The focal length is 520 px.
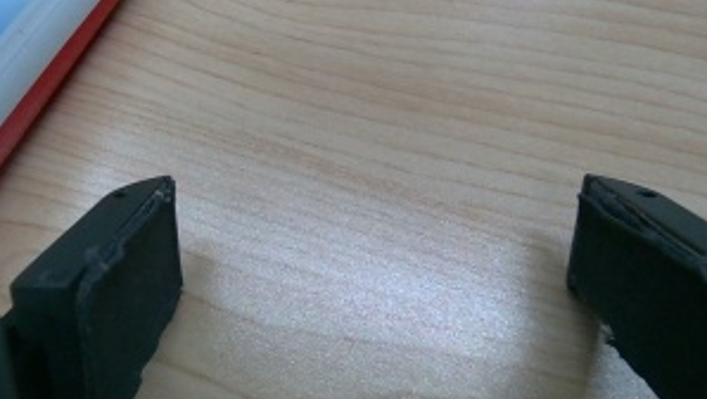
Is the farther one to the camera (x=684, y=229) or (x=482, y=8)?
(x=482, y=8)

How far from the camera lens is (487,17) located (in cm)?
13.9

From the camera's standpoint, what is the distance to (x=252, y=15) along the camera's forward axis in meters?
0.14

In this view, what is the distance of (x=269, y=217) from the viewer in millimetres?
111

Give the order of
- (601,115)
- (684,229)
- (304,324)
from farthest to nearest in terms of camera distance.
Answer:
(601,115) > (304,324) > (684,229)

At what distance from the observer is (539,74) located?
0.428ft

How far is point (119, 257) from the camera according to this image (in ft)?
0.22

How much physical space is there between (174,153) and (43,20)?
4.0 cm

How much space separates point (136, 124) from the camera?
0.12m

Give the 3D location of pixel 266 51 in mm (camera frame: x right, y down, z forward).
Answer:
(-23, -39, 132)

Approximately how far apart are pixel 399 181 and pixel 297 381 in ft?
0.15

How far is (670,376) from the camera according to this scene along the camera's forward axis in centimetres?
7.1

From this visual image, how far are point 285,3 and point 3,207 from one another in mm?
86

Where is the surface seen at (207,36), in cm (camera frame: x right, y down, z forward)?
(-3.9, -4.3, 13.3)

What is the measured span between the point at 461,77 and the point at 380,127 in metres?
0.03

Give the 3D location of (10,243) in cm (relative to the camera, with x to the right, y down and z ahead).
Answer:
(-7.3, 0.9, 10.7)

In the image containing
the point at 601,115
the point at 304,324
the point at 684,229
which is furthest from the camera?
the point at 601,115

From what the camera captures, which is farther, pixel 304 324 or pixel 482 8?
pixel 482 8

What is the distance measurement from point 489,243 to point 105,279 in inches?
2.99

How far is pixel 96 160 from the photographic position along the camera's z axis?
116 mm

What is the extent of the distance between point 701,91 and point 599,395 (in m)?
0.08

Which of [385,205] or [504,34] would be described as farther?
[504,34]

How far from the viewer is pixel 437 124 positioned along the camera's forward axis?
12.3 cm
